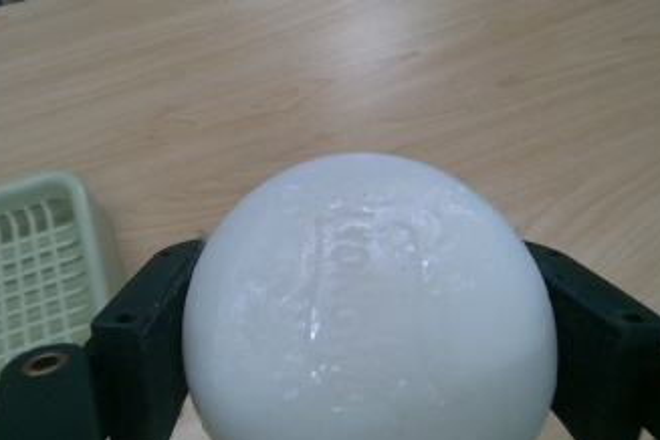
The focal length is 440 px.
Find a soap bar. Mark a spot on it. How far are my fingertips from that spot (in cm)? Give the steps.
Where the fingertips would meet: pixel (344, 271), depth ≈ 11.4 cm
Soap bar: pixel (370, 332), depth ≈ 6.6 cm
Ahead = object depth - fingertip depth = 6.6 - 11.4 = -4.8 cm
Right of the fingertips ≈ 0.0 cm
Down from the fingertips ≈ 0.6 cm
Distance = √(ahead² + right² + down²) = √((-4.8)² + 0.0² + 0.6²) = 4.8 cm
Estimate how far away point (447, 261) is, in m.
0.070
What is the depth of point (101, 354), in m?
0.066
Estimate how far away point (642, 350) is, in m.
0.064
